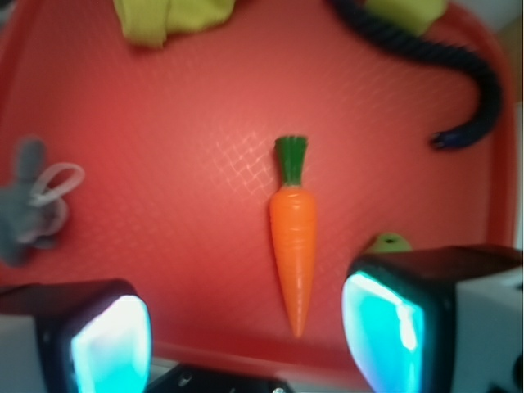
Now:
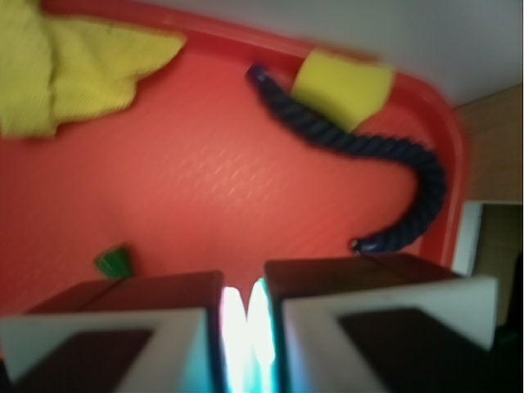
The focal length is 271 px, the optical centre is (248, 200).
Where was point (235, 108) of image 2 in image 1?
[316, 23]
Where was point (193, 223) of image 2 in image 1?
[289, 120]
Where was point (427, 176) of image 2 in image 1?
[484, 78]
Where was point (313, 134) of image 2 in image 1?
[386, 38]
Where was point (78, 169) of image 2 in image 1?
[183, 77]
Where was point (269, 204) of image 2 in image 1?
[355, 102]
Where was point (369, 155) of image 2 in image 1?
[435, 60]
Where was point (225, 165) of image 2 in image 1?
[313, 70]
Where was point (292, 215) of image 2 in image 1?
[376, 112]
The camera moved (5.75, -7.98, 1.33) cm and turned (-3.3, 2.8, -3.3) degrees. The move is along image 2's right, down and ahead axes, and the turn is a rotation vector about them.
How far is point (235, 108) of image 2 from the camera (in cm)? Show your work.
Same point in image 1: (316, 23)
Lens distortion: too large to triangulate
Estimated depth ≈ 17.4 cm
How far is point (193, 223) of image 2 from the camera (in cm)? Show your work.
Same point in image 1: (289, 120)
Lens distortion: small
With the camera's turn undone = (289, 120) rotated by (3.3, -2.8, 3.3) degrees = (281, 105)
Disparity in y = 105 - 223 = -118 px
Pixels from centre = 105 - 200 = -95 px
Depth = (focal length * move down - pixels from centre * move ahead) / disparity = (271 * (-7.98) - (-95) * 1.33) / (-118) = (-2162.58 - (-126.35)) / (-118) = -2036.23 / (-118) = 17.3 cm
